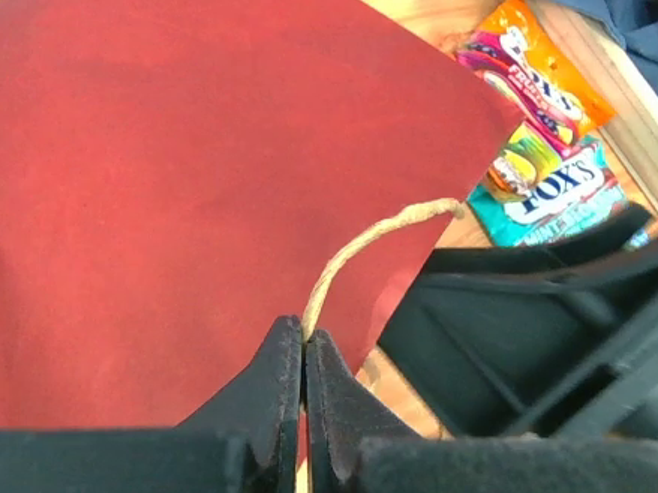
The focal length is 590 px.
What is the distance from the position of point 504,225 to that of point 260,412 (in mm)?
409

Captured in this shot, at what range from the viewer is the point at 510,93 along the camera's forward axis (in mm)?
474

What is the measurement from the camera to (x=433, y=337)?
0.684ft

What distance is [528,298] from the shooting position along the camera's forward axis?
0.641ft

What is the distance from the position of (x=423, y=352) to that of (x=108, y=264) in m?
0.119

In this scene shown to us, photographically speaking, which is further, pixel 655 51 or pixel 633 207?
pixel 655 51

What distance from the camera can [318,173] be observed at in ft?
0.779

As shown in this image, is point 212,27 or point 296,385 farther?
point 212,27

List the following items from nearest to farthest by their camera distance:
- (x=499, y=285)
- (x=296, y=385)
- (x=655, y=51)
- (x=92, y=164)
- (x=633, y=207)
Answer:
(x=296, y=385), (x=499, y=285), (x=92, y=164), (x=633, y=207), (x=655, y=51)

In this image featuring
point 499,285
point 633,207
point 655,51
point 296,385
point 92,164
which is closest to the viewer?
point 296,385

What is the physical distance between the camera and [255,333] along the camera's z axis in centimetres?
20.2

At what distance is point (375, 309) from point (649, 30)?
0.433 m

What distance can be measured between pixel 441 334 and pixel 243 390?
123 mm

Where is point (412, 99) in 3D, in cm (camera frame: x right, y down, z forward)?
(3.7, -6.5, 26.3)

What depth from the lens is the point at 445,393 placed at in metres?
0.207

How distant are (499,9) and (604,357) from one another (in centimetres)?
41.4

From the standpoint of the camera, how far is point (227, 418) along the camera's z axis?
0.083 meters

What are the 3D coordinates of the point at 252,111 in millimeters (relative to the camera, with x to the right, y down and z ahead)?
(-32, -57, 248)

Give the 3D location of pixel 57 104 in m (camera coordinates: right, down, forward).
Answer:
(-0.114, -0.060, 0.241)

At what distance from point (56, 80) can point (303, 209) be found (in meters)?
0.122

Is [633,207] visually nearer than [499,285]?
No

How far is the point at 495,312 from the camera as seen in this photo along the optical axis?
200 millimetres

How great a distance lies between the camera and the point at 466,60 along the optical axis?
0.475 m
